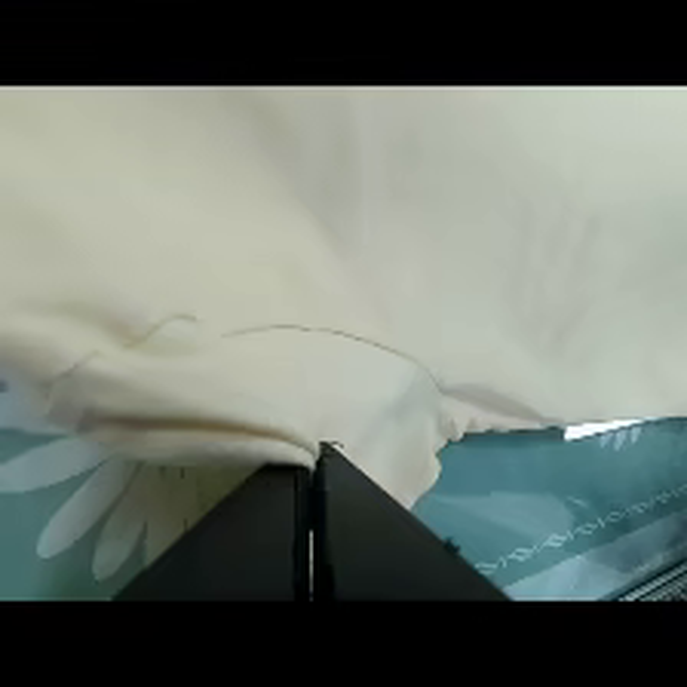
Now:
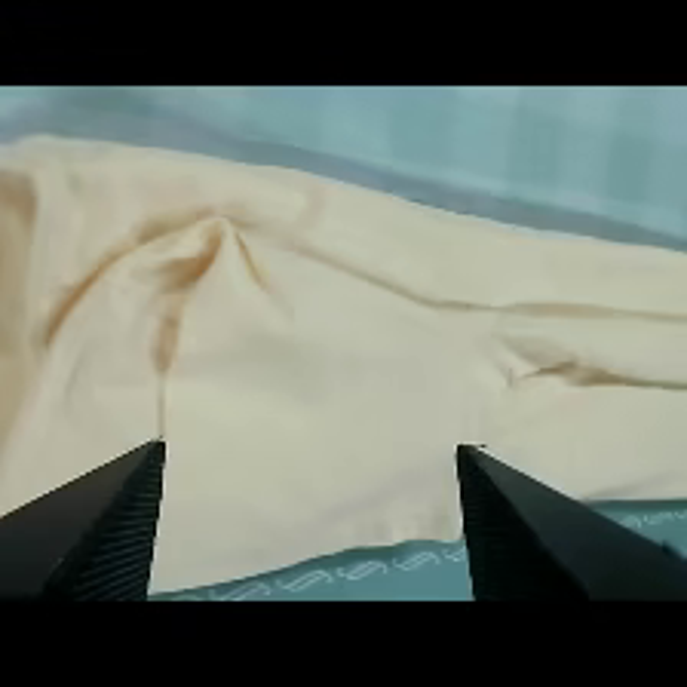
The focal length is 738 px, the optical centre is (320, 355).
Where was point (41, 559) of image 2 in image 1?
on the gripper
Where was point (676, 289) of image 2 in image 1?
out of view
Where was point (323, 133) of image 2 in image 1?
out of view
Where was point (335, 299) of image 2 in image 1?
out of view
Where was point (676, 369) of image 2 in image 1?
out of view
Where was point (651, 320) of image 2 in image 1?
out of view
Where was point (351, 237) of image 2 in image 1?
out of view
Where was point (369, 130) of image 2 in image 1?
out of view
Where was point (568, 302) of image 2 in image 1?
out of view
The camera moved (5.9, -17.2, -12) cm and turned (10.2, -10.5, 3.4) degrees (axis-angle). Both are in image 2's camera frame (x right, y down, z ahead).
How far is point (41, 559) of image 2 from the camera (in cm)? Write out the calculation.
Match in image 1: it moves with the camera, so can't triangulate
Estimated depth ≈ 8.0 cm
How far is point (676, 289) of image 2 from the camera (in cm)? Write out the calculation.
Match in image 1: out of view, so can't triangulate
Estimated depth ≈ 47.6 cm
